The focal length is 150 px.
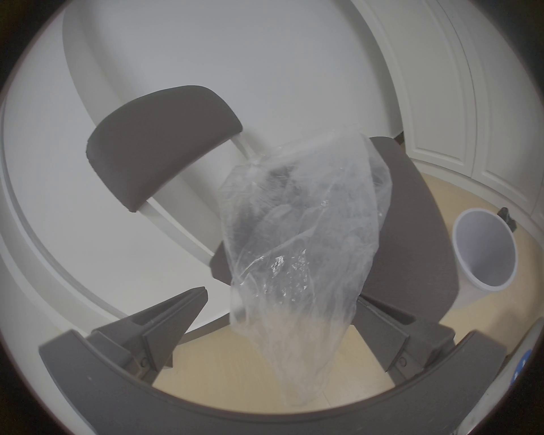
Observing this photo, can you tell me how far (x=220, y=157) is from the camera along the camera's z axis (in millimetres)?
546

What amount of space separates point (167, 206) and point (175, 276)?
257mm

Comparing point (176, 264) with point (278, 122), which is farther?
point (278, 122)

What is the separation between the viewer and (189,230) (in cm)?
36.3

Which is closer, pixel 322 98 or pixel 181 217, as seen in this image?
pixel 181 217

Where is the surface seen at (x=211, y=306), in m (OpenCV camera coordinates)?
(-0.256, 0.373, 0.532)

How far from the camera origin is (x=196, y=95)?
287mm

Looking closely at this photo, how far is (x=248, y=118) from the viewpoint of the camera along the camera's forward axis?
0.511 metres

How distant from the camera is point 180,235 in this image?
0.261m

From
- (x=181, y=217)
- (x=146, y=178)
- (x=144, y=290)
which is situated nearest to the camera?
(x=146, y=178)

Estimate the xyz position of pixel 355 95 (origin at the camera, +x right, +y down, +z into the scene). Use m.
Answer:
(0.453, -0.672, 0.582)

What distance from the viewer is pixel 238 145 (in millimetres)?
425

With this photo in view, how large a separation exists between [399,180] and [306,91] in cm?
62.7

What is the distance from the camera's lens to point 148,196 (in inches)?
8.27

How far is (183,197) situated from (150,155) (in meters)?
0.274

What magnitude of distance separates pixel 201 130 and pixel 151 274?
483mm

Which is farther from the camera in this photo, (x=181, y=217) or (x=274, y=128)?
(x=274, y=128)

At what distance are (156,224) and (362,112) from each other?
104.1cm

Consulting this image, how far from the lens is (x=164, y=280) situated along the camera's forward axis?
41.7cm

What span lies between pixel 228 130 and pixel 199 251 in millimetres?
322

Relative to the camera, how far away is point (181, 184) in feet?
1.669

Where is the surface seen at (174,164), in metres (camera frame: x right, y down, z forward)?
(-0.190, -0.105, 0.243)

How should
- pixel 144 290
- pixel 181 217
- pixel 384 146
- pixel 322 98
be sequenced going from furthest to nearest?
pixel 322 98, pixel 144 290, pixel 181 217, pixel 384 146
